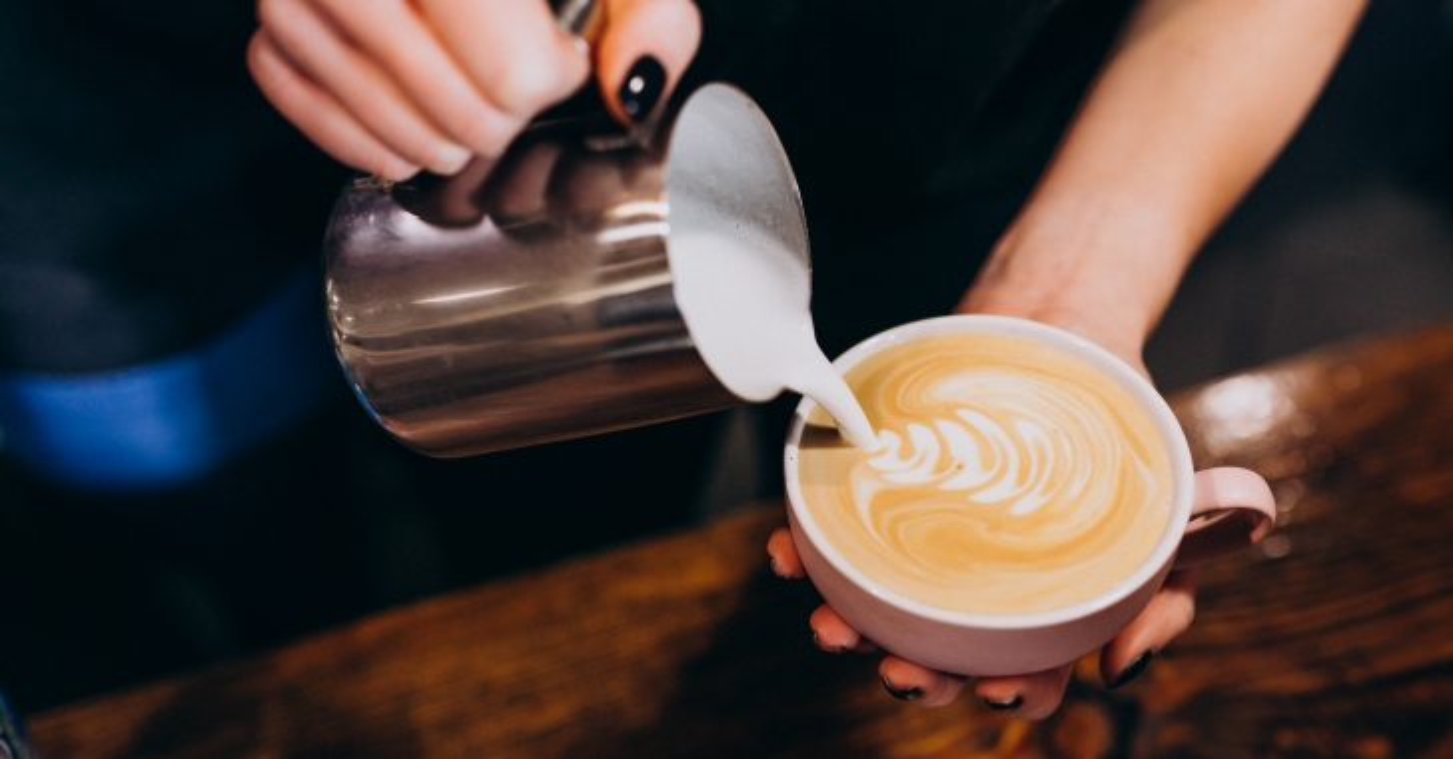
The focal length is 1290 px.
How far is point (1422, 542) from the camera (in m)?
0.460
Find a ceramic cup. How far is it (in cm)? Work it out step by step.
Position in the image: (1056, 632)
Edge pixels: (809, 576), (1268, 488)
Size in pixels = √((1268 − 809)² + (576 − 488)²) = 467 px
True size ≈ 12.4 cm
Depth = focal length × true size ÷ size in pixels = 1290 × 12.4 ÷ 467 = 34.3 cm
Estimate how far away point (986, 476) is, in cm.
37.9
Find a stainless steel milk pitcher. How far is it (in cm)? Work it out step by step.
Position in the image: (547, 276)
Edge pixels: (348, 372), (787, 164)
Size in pixels = √((787 − 348)² + (372 − 164)²) = 486 px
True size ≈ 12.0 cm
Depth = focal length × true size ÷ size in pixels = 1290 × 12.0 ÷ 486 = 31.9 cm
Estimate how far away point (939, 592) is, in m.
0.342
